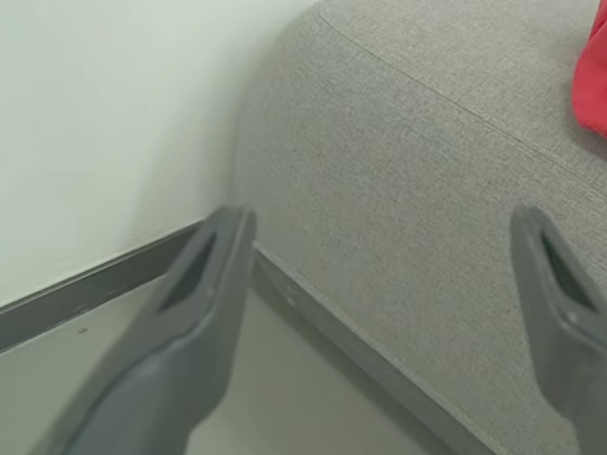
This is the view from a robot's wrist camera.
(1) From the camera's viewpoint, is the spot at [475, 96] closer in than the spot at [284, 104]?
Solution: Yes.
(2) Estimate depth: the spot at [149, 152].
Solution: 58.7 cm.
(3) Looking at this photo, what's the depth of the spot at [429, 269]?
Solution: 45.3 cm.
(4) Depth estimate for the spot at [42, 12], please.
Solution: 44.6 cm.
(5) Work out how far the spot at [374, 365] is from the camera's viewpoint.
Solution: 54.5 cm.
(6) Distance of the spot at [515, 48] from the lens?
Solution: 45.4 cm.
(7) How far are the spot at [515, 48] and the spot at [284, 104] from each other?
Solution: 18.2 cm.
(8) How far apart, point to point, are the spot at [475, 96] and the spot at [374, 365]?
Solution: 24.5 cm.
